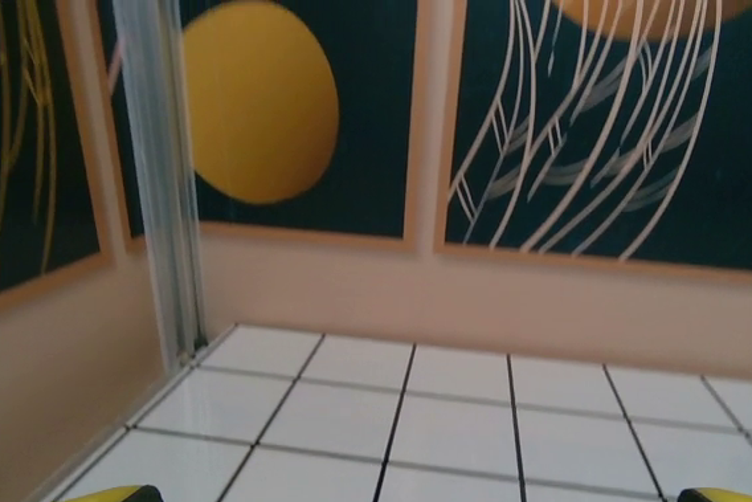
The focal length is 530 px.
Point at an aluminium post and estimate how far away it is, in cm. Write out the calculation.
Location: (170, 184)
Opposite edges: (137, 188), (194, 181)
Size in pixels = sqrt((194 - 137)**2 + (188 - 181)**2) = 57 px
Actual size ~ 5.5 cm
Depth = focal length * actual size / size in pixels = 530 * 5.5 / 57 = 51.1 cm
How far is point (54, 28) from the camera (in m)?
0.374
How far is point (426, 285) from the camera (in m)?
0.547
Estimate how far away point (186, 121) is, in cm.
49.8
